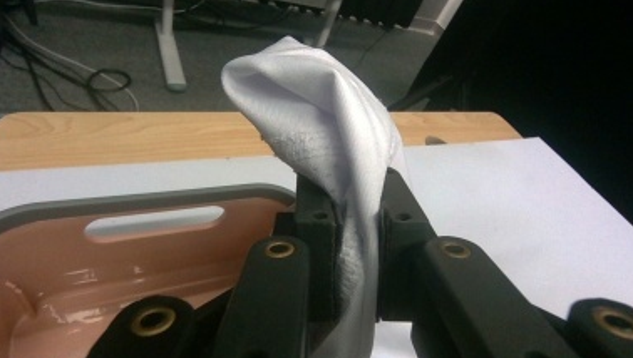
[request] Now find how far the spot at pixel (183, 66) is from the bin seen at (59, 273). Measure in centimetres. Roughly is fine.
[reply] About 142 centimetres apart.
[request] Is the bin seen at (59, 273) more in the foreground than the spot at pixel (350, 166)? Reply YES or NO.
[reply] NO.
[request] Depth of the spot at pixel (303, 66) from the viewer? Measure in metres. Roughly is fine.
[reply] It's 0.10 metres away.
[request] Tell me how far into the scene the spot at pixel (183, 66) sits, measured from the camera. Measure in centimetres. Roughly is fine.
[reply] 149 centimetres.
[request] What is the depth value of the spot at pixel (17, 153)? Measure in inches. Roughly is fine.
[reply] The depth is 13 inches.
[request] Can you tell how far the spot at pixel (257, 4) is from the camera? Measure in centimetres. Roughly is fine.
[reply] It's 209 centimetres away.
